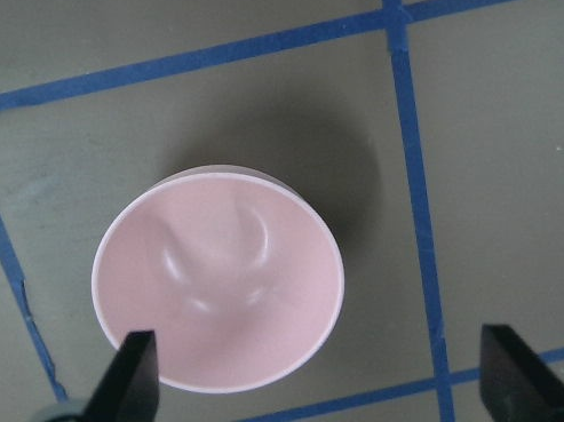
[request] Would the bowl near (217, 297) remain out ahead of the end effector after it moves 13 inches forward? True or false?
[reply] false
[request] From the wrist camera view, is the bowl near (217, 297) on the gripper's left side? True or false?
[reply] true
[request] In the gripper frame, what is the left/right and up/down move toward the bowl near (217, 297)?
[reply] 1.8 inches left, 1.7 inches down
